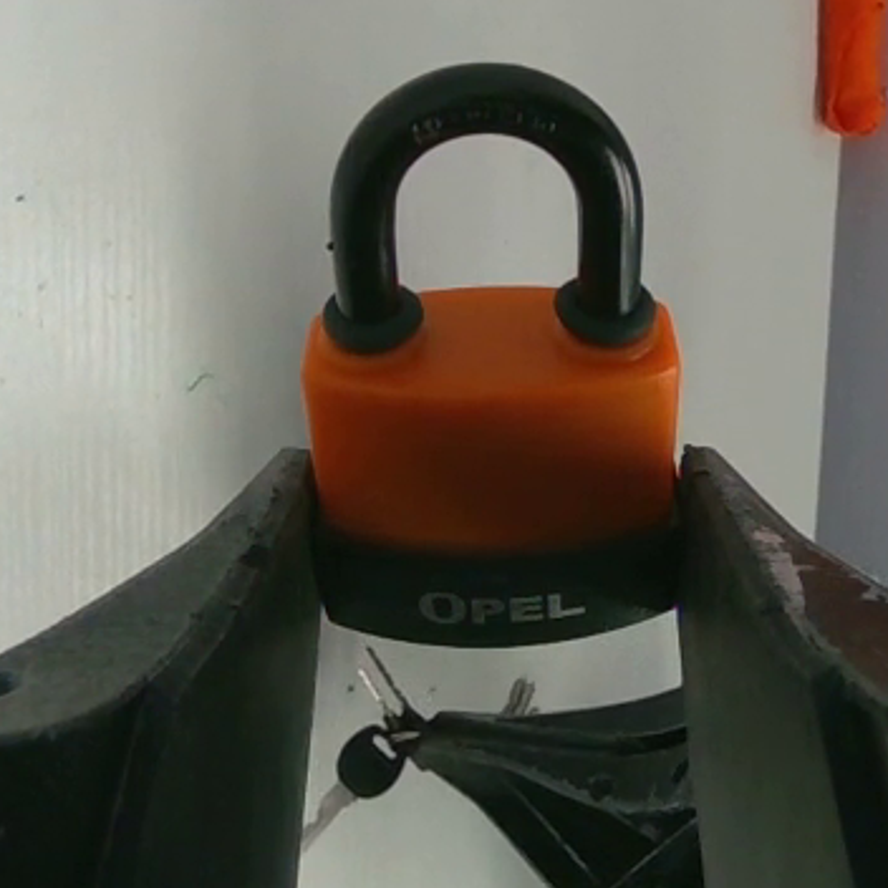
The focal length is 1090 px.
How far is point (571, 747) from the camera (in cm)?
35.1
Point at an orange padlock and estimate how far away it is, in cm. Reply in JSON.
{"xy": [490, 392], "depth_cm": 11.6}
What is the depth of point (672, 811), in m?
0.330
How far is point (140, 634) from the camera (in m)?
0.086
